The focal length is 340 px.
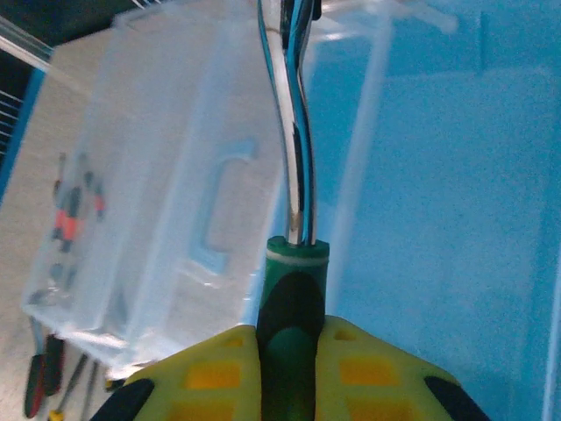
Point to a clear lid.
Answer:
(176, 176)

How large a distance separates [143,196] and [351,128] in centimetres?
25.5

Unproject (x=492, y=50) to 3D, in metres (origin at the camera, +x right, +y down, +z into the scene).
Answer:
(0.152, -0.118, 0.245)

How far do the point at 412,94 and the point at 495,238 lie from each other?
0.406 feet

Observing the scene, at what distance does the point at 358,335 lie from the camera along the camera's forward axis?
8.1cm

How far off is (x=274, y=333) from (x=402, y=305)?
18.3 cm

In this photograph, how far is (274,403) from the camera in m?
0.072

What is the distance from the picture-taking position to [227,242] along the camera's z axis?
32.3 cm

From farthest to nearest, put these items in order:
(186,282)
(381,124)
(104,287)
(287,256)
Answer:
(104,287) > (186,282) > (381,124) > (287,256)

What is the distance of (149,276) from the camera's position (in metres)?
0.365

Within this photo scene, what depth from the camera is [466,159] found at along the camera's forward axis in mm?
236

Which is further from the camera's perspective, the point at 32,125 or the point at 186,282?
the point at 32,125

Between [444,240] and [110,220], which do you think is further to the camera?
[110,220]

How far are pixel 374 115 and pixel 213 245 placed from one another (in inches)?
7.34

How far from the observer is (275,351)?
74 millimetres

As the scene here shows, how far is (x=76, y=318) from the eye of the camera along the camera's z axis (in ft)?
1.341

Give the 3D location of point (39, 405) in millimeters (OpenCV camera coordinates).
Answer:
(-279, 220, 390)

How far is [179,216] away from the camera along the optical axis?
364 mm
